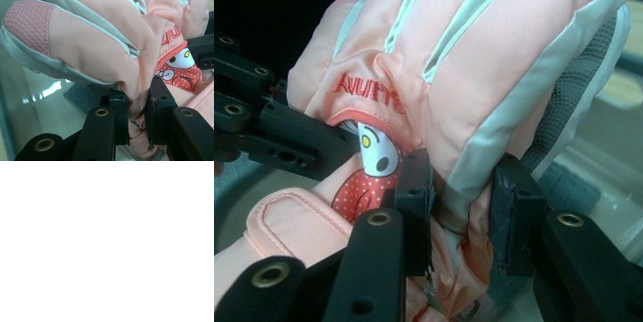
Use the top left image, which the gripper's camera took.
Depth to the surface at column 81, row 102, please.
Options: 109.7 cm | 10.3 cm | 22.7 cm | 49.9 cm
22.7 cm

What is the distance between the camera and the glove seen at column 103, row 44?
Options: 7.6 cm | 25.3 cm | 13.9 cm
7.6 cm

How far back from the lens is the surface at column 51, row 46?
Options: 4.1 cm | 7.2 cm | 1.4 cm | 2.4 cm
7.2 cm

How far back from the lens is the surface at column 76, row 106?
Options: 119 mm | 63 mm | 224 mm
224 mm

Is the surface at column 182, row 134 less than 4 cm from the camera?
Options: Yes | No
No

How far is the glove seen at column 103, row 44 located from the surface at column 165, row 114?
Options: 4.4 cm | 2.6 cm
4.4 cm

